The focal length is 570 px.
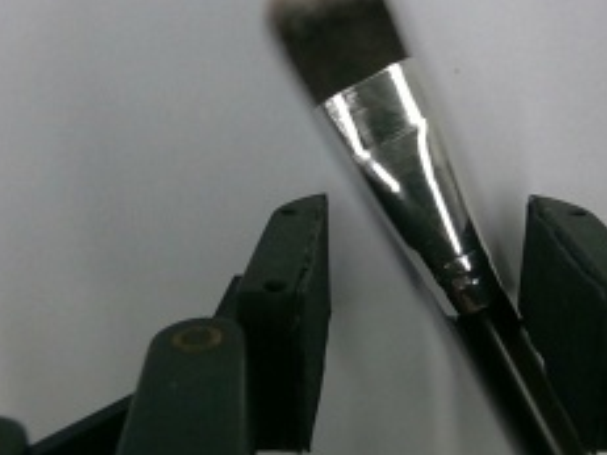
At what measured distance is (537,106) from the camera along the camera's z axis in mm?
104

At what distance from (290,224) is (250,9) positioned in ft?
0.143

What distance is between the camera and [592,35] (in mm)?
102

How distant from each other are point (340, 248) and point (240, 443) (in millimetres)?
58

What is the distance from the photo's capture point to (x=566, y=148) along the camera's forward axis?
0.344 feet

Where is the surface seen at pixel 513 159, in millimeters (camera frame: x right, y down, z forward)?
(40, -13, 105)

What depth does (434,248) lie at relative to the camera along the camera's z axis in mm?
100

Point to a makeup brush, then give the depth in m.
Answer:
(413, 193), 0.101 m

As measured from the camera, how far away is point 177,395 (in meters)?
0.059

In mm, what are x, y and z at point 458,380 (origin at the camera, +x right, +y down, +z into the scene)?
(30, 30, 110)

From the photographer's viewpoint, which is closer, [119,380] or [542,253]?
[542,253]

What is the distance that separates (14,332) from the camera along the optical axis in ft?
0.357

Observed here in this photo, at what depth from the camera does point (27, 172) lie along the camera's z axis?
0.106m

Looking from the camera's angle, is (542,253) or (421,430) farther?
(421,430)

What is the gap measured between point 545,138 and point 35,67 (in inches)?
3.66

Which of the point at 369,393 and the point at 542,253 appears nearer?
the point at 542,253

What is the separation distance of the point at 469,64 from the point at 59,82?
0.073m

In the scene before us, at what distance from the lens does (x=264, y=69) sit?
4.09 inches
